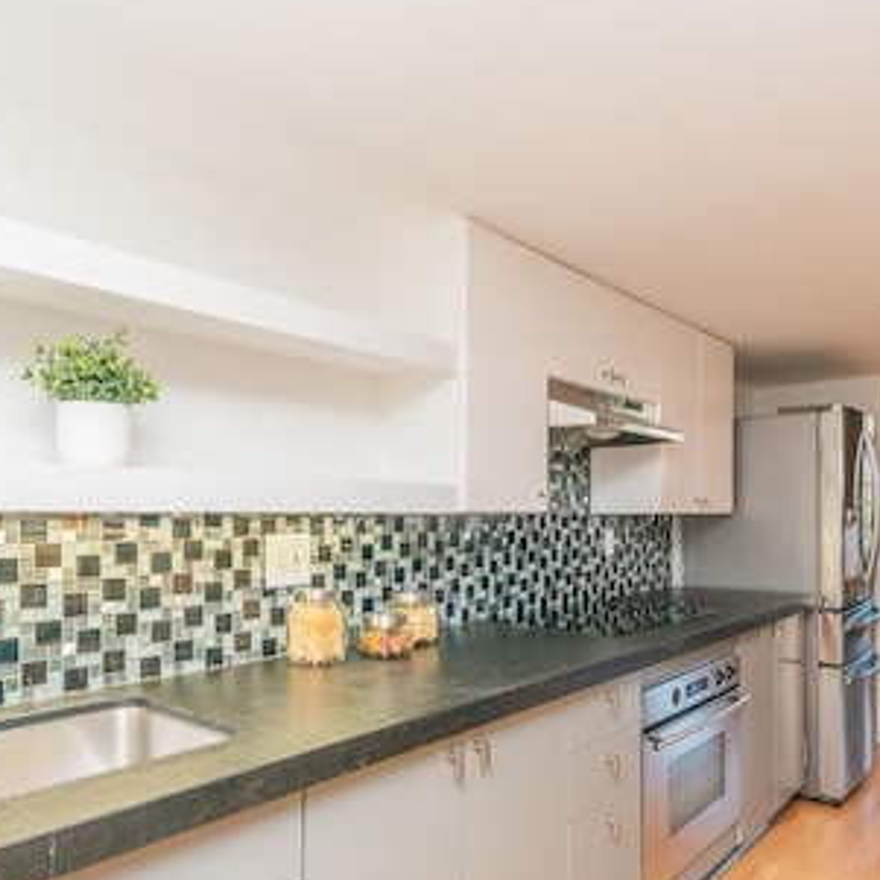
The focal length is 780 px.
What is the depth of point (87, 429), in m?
1.433
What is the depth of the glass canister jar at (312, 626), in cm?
187.5
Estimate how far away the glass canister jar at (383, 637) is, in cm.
197.7
